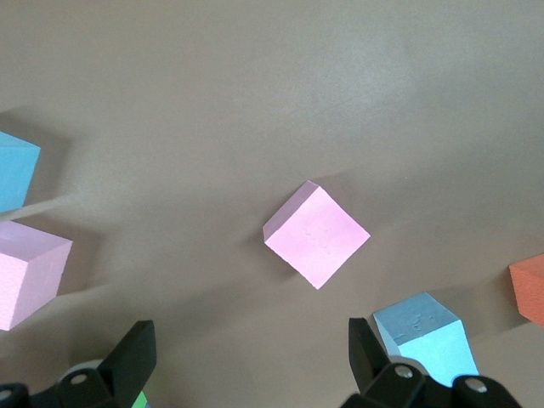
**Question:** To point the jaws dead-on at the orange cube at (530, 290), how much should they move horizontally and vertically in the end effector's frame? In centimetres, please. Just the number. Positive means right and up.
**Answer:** (27, -4)

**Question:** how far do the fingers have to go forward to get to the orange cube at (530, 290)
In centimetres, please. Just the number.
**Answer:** 15

